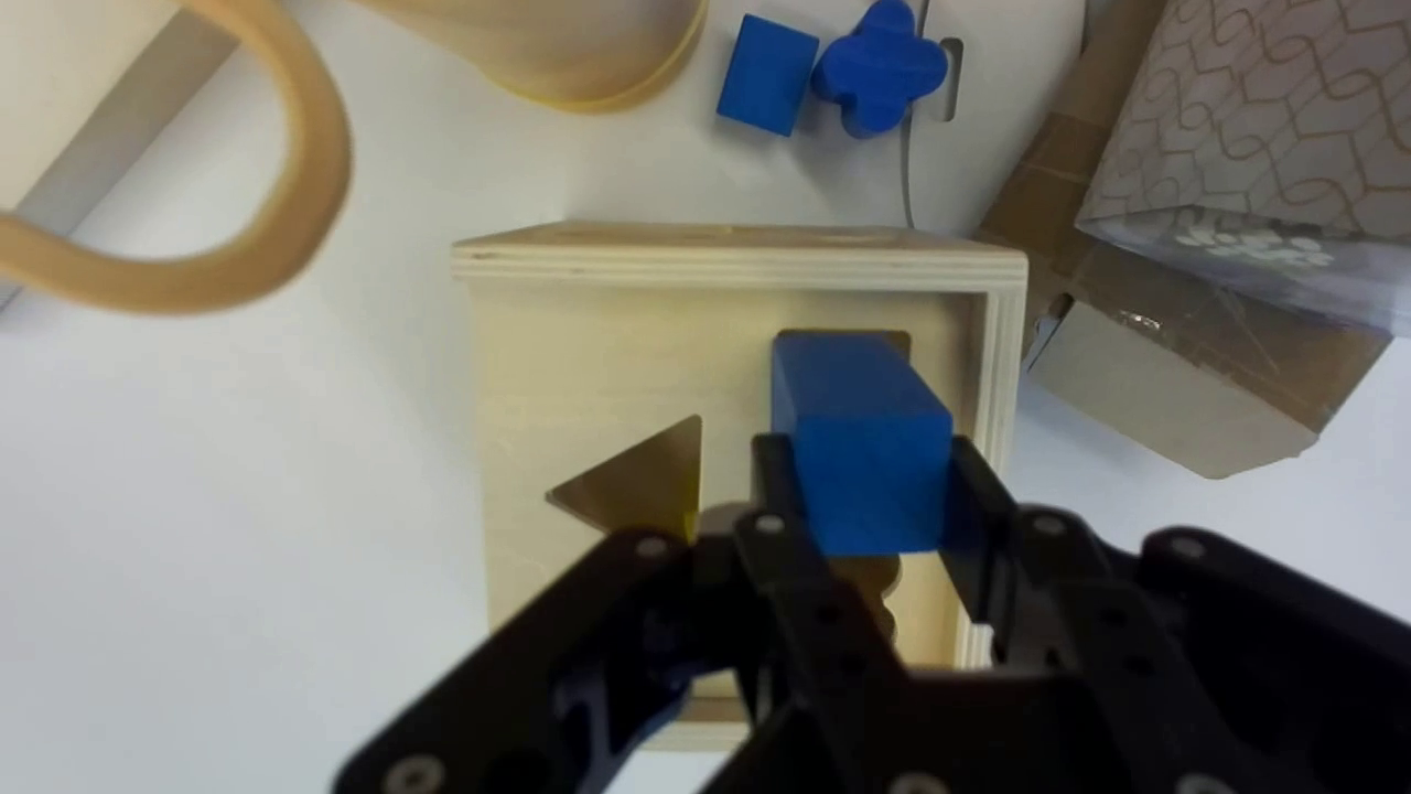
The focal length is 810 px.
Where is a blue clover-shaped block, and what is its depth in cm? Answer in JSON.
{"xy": [882, 66], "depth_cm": 27.8}
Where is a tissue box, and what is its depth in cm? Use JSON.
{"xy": [1269, 121], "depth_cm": 19.7}
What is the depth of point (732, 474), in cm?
22.2
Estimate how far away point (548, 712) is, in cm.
8.8
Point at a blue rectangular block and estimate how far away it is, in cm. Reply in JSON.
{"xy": [851, 382], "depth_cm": 17.0}
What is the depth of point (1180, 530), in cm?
12.2
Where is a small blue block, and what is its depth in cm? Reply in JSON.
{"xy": [768, 76], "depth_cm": 29.8}
